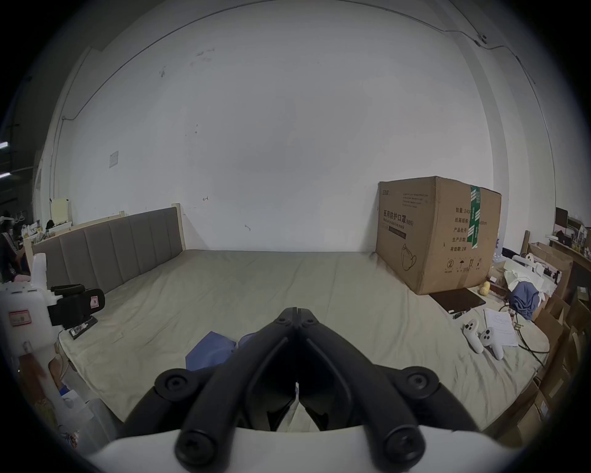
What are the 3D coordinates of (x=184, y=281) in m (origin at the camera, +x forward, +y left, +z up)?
(0.744, 0.552, -0.224)

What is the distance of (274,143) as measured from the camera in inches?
42.01

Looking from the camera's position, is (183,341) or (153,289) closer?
(183,341)

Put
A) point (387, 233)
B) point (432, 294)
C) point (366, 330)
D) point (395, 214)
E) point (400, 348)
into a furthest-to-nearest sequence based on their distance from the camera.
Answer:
point (387, 233) → point (395, 214) → point (432, 294) → point (366, 330) → point (400, 348)

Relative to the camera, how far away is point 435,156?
0.948 meters

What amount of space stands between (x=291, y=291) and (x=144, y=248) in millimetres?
948

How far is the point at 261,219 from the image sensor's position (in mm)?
1203

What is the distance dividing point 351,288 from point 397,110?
4.107 ft

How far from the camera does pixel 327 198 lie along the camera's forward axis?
44.56 inches

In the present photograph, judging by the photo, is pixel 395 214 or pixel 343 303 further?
pixel 395 214

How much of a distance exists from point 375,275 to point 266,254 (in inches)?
27.50

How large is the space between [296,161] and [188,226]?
3.250ft

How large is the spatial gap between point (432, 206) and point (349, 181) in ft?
2.080

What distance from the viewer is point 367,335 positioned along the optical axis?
435mm

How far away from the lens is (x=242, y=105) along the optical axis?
3.293 feet

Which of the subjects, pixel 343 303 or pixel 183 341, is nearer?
pixel 183 341

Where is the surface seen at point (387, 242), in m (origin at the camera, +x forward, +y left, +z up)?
(0.996, -0.572, -0.033)

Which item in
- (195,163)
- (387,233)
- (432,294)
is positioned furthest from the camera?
(195,163)

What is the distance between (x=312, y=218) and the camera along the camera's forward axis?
3.846ft

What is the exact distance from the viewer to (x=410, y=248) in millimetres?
710

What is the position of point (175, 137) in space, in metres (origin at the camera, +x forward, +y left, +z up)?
(1.087, 0.994, 0.828)

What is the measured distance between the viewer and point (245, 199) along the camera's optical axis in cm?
117.7

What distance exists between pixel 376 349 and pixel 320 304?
0.269 m
